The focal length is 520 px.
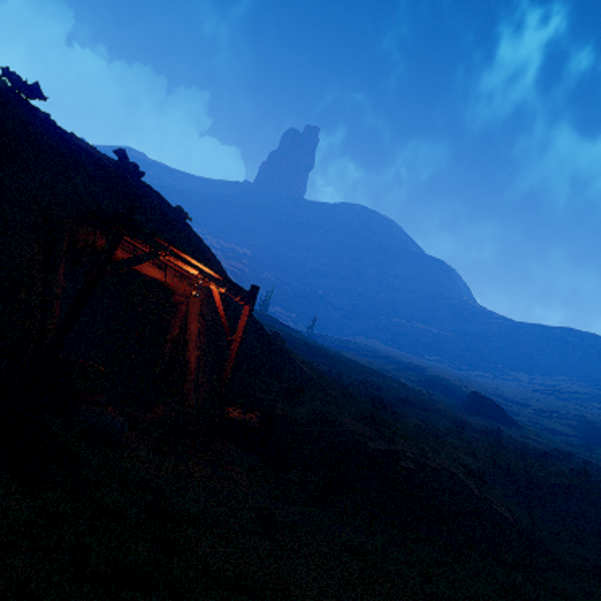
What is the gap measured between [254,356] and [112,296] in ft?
18.0

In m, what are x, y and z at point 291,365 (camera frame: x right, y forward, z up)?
(-0.40, 21.22, -2.76)

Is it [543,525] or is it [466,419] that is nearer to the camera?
[543,525]

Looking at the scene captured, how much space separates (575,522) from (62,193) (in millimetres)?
23289

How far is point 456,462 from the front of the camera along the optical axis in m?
19.4

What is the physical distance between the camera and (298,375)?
68.2ft

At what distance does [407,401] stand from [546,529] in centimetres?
1939

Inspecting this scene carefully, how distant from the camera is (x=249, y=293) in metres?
15.5

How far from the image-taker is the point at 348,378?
40136 millimetres

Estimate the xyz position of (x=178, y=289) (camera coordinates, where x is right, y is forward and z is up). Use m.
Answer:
(-3.79, 16.14, 0.27)

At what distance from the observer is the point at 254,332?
2011 centimetres

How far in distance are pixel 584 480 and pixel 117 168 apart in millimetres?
26740

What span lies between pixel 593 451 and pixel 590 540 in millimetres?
42640

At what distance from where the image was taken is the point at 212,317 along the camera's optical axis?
59.5 ft

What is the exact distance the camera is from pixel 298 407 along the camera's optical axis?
1686cm

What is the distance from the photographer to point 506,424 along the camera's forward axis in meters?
55.4

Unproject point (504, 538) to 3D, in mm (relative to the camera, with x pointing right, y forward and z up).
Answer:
(5694, 13826, -6682)

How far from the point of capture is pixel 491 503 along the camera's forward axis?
15.1 m

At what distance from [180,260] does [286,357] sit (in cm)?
942
